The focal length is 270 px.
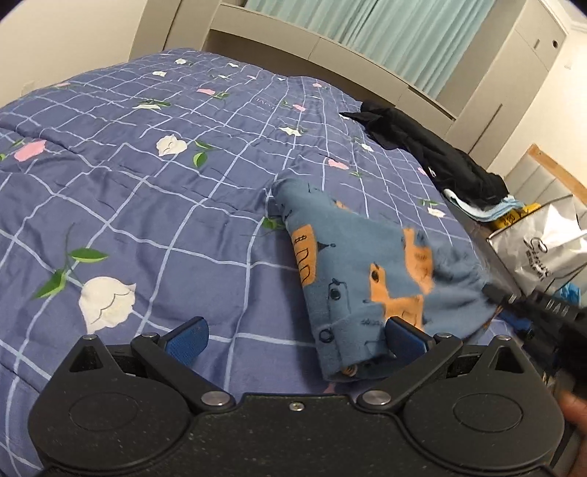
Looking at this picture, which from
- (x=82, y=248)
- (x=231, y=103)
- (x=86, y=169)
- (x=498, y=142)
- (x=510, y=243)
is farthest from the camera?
(x=498, y=142)

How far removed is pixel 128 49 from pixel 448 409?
2243 mm

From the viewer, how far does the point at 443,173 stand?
89.8cm

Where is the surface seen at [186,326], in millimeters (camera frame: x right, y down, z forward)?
(-51, 33, 116)

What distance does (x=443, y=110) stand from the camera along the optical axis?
163.4 cm

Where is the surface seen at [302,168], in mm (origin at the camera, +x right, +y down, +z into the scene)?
(8, -126, 397)

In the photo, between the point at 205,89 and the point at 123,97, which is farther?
the point at 205,89

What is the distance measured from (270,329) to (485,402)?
0.471 feet

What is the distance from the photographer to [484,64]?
1353mm

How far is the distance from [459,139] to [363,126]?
144.1cm

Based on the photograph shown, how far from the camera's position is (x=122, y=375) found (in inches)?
2.37

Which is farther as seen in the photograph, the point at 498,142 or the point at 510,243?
the point at 498,142

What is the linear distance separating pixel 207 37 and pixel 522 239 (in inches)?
79.08

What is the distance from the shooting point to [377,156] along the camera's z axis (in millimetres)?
658

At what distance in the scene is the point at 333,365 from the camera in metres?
0.154

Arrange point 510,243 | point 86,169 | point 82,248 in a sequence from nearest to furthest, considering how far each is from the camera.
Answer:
point 82,248 < point 86,169 < point 510,243

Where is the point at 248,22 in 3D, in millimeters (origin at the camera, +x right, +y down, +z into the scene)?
(-306, -1466, 1262)

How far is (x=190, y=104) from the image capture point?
436mm

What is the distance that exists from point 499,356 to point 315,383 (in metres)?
0.113

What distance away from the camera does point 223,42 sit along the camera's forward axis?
1415 mm

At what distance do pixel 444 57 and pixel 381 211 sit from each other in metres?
2.334

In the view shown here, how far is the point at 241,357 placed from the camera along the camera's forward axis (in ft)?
0.517

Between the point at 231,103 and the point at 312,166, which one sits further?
the point at 231,103
